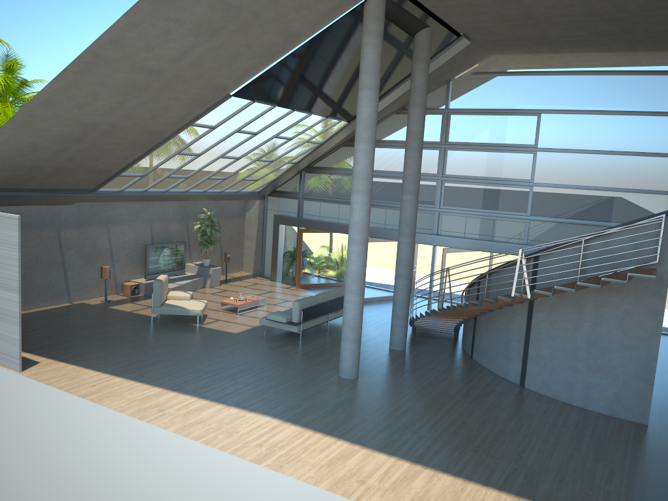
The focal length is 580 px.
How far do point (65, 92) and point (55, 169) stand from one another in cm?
319

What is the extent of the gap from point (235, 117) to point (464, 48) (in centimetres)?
582

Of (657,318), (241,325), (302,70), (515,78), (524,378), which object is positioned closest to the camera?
(657,318)

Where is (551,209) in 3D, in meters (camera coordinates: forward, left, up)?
(14.97, -5.63, 1.06)

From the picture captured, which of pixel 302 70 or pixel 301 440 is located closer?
pixel 301 440

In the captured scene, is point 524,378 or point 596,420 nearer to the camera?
point 596,420

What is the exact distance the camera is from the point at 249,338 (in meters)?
13.1

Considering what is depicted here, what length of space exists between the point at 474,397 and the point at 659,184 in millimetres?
7748

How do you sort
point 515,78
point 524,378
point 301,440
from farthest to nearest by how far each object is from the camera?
point 515,78 → point 524,378 → point 301,440

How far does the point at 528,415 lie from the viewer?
9705 mm

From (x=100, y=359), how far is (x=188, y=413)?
311cm

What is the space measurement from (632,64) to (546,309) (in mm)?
8400

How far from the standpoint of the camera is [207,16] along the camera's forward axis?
349 inches

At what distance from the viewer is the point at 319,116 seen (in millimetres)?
14700

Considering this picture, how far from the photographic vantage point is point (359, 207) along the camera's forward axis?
10469 millimetres

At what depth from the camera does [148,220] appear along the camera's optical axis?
673 inches

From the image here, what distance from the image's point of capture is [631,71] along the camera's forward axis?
1392cm

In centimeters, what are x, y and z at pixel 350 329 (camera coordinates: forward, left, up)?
(1077, -31, -146)

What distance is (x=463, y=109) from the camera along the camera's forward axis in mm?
15678

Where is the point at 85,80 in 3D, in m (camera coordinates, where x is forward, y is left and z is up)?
(9.31, 4.00, 2.73)

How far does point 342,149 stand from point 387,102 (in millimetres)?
2902

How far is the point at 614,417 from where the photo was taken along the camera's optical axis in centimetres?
988

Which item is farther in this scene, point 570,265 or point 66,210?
point 66,210
